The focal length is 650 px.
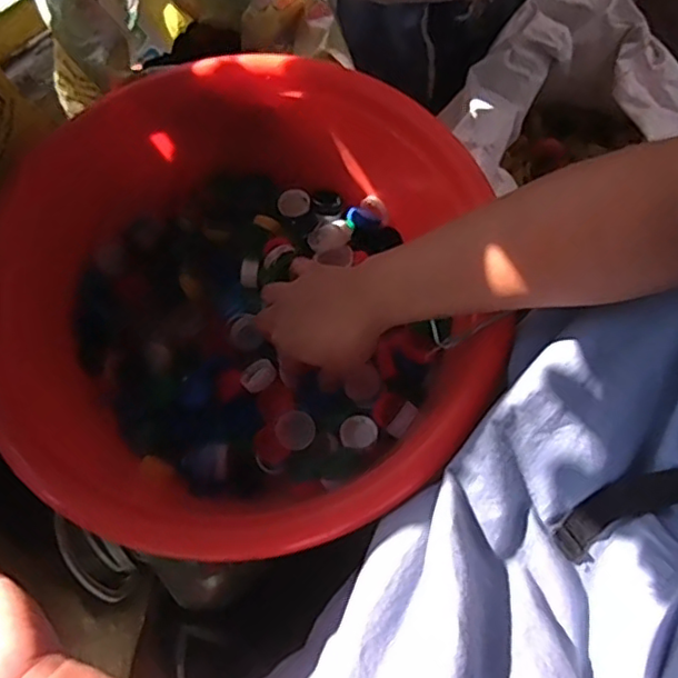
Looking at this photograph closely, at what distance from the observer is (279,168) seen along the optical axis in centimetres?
61.0

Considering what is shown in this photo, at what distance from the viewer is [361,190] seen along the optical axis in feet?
1.99

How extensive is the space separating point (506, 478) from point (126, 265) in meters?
0.38

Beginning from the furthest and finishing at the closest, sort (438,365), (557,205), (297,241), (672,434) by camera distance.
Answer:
(297,241) → (438,365) → (672,434) → (557,205)

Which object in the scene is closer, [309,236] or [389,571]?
[389,571]

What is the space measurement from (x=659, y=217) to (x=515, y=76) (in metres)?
0.46

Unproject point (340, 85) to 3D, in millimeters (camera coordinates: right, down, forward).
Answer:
(1, -210, 529)

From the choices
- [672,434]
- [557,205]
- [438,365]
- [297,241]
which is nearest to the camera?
[557,205]

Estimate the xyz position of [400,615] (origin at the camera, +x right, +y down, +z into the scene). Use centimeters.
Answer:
(3.4, 15.2, 36.4)

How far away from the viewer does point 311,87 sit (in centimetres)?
53.9

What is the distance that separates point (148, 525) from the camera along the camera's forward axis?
1.362 ft

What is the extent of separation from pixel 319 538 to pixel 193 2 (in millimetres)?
567

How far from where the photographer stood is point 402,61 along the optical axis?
73.5 cm

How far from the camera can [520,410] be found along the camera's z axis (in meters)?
0.41

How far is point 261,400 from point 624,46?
615 millimetres

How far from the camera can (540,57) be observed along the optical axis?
28.62 inches

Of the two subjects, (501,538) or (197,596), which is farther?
(197,596)

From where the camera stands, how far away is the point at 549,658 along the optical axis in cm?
36.6

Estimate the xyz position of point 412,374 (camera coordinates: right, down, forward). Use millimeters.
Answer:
(59, 28, 520)

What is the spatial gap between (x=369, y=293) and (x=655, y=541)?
0.24 m

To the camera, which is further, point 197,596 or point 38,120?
point 197,596

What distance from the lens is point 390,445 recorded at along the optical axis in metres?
0.52

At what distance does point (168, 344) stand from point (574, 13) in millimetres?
613
